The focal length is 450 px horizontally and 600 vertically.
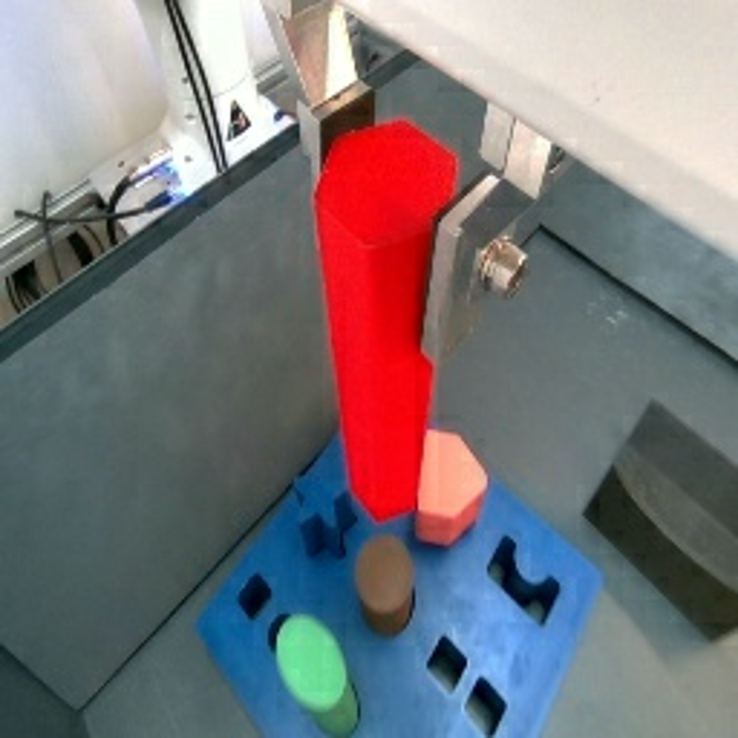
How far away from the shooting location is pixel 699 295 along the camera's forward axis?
1.626ft

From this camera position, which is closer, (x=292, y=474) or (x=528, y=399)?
(x=292, y=474)

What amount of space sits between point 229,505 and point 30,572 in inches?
6.09

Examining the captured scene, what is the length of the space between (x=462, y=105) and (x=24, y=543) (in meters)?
0.535

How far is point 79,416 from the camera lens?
359 millimetres

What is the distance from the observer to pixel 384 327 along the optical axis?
13.9 centimetres

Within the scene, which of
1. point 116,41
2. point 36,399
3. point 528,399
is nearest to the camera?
point 36,399

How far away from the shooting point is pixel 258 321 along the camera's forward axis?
0.427 metres

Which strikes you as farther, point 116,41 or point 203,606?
point 116,41

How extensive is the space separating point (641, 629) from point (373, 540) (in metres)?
0.243

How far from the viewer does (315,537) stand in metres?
0.354

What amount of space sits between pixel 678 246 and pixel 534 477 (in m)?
0.272

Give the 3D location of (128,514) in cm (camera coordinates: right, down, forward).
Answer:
(-19.6, 9.1, 38.0)

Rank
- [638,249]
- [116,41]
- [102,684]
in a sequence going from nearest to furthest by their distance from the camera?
1. [102,684]
2. [638,249]
3. [116,41]

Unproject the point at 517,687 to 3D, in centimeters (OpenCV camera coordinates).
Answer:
(11.1, 16.8, 31.7)

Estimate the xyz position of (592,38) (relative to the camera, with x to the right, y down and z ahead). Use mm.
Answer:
(35, -38, 67)

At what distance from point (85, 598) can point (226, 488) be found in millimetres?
128

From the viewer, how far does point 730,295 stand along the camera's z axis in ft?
1.576

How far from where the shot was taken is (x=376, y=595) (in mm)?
303

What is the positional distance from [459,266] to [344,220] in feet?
0.105

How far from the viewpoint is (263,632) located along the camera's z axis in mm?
345

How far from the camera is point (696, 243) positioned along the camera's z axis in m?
0.496

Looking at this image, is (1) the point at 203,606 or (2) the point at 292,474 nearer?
(1) the point at 203,606
